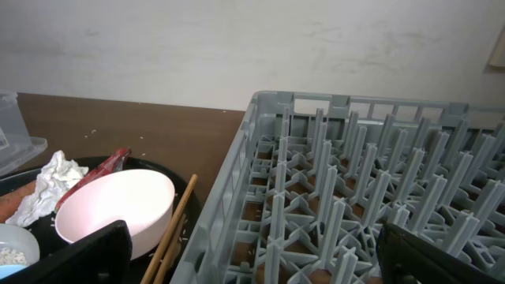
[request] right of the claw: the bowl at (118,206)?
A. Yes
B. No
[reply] B
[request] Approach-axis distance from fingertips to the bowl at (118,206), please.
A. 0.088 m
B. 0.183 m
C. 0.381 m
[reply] B
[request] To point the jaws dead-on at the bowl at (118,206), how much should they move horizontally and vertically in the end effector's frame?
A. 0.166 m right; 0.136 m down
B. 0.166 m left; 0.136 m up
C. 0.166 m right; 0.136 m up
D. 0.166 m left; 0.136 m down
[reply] D
